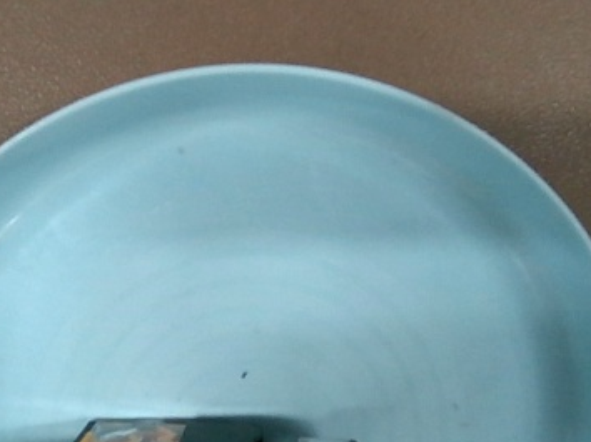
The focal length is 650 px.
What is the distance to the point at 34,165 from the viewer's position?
0.139 m

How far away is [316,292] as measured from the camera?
0.158 metres

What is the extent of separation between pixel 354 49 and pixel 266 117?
2.9 cm

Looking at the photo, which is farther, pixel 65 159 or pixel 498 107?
pixel 498 107

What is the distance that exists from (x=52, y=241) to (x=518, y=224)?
0.353ft

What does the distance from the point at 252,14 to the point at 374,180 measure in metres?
0.048

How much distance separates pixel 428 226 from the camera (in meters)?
0.156

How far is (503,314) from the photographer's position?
160 millimetres

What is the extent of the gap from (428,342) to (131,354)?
0.074 meters

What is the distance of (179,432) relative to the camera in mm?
147

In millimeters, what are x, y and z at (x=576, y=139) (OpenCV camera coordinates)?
(69, -20, 167)

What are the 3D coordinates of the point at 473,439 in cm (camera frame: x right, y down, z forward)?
(4.6, 5.6, 16.6)

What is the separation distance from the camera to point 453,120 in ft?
0.460

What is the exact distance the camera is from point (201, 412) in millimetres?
158

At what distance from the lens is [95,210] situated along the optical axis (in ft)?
0.484

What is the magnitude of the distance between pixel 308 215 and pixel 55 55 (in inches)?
2.73

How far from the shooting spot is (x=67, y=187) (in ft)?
0.474

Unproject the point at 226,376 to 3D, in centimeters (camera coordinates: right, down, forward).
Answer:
(-1.7, 3.9, 15.8)

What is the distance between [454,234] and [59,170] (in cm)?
9.2
